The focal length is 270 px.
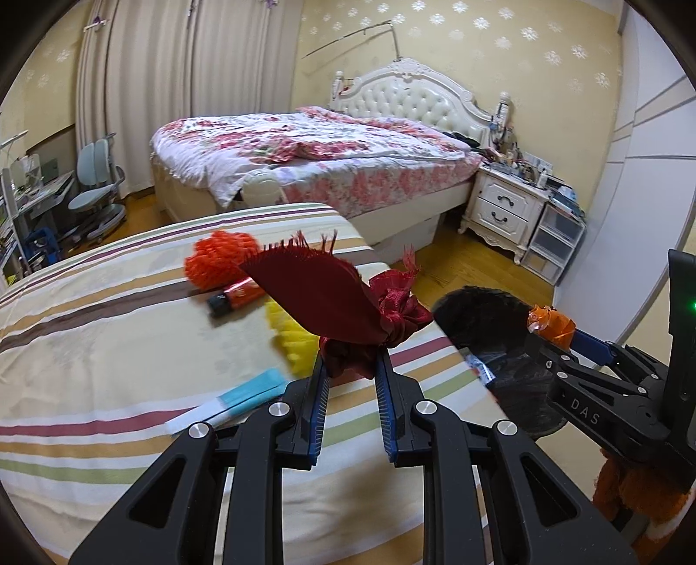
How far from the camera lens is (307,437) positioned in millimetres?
68

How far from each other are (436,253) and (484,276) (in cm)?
33.1

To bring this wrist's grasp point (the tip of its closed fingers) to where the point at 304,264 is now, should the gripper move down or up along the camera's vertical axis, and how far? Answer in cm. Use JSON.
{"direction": "up", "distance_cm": 4.2}

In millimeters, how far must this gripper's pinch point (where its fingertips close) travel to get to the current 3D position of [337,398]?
62

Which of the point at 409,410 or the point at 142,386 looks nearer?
the point at 409,410

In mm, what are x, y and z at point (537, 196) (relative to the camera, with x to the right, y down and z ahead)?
(1191, -613, 1322)

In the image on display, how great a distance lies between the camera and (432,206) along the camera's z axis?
1.338 meters

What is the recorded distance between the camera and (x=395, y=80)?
6.134ft

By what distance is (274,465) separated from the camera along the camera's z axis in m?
0.055

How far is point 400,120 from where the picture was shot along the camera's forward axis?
1.690 metres

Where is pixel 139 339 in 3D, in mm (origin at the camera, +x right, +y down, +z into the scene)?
(-191, 43, 182)

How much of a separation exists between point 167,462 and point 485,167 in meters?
1.926

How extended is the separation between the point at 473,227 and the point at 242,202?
1666 mm

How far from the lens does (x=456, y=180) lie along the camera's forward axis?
137.4 centimetres

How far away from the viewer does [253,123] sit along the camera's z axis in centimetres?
159.8

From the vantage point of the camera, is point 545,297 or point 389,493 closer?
point 389,493

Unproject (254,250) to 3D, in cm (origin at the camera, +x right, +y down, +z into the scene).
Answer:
(-9.4, -4.0, 24.4)

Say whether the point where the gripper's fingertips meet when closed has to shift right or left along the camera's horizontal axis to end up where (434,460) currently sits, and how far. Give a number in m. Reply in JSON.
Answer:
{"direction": "right", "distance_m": 0.021}

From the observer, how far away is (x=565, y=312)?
3.175 feet

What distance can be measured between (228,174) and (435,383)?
0.641 meters

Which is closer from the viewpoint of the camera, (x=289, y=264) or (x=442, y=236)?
(x=289, y=264)

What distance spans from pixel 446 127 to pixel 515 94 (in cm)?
69.8

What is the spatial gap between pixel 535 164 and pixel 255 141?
197.1 centimetres

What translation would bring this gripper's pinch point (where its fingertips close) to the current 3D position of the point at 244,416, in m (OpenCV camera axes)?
(-0.071, 0.048, 0.023)

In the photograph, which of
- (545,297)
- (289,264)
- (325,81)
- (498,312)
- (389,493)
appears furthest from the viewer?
(325,81)

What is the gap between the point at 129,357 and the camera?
0.166 metres

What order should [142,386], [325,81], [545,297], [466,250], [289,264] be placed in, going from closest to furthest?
[289,264], [142,386], [545,297], [466,250], [325,81]
